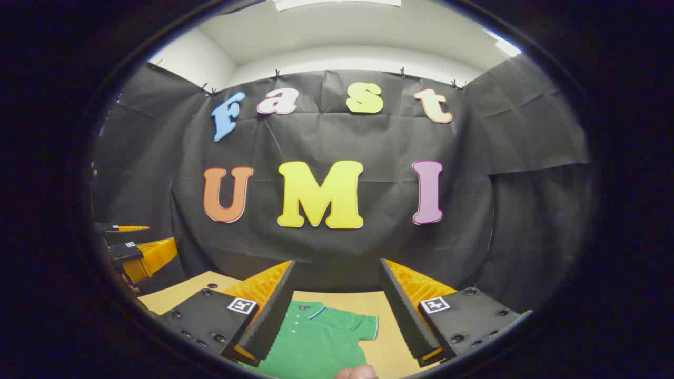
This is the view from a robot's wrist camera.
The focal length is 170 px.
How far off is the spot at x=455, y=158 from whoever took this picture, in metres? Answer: Depth: 0.695 metres.
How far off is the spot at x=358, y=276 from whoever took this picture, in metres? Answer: Depth: 0.663 metres.
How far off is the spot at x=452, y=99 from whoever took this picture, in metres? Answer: Depth: 0.743 metres.
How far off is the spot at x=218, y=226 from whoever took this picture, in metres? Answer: Depth: 0.652 metres.
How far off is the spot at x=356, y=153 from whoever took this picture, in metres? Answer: Depth: 0.729 metres.
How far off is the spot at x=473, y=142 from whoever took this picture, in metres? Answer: Depth: 0.690 metres.
